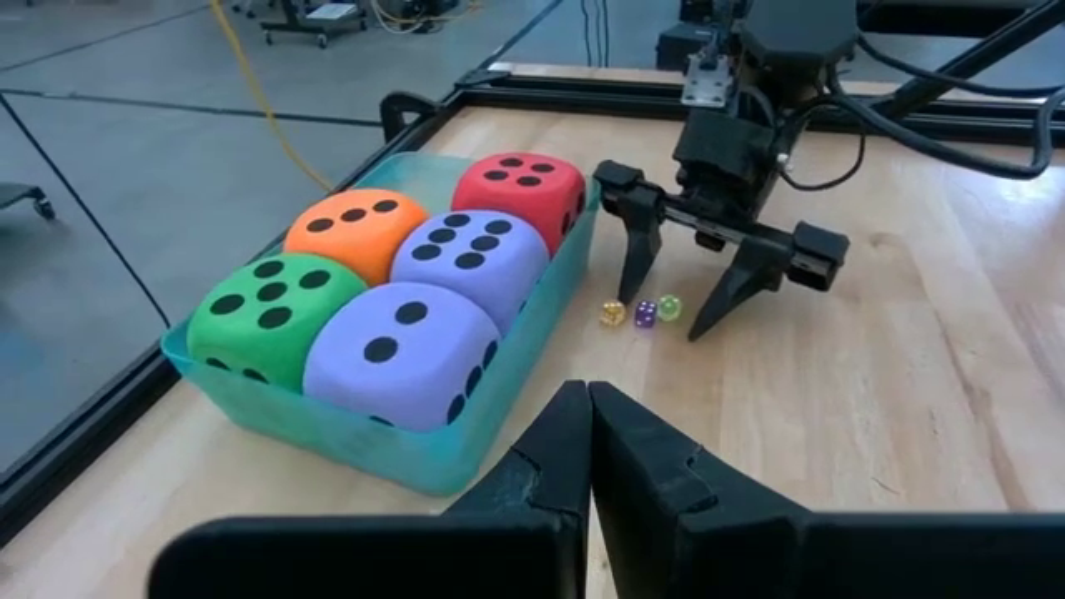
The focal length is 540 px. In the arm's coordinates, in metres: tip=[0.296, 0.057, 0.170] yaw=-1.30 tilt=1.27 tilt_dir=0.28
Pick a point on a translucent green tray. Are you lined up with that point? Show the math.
Translucent green tray: pixel (533, 360)
Spot straight below the gripper: below the picture
Gap right in the picture ≈ -0.018 m
Gap up in the picture ≈ 0.182 m
Picture right, in the arm's axes = (cos(yaw), sin(yaw)) = (cos(-1.30), sin(-1.30)) = (0.267, -0.964)
Picture up, in the arm's axes = (-sin(yaw), cos(yaw)) = (0.964, 0.267)
Move = gap right · picture right + gap up · picture up = -0.018 · (0.267, -0.964) + 0.182 · (0.964, 0.267) = (0.171, 0.066) m
Goal = tip + move = (0.296, 0.057) + (0.171, 0.066) = (0.467, 0.123) m
Distance to move = √(0.171² + 0.066²) = 0.183 m
Lined up (within 0.02 m)? 0.183 ≥ 0.02, so no
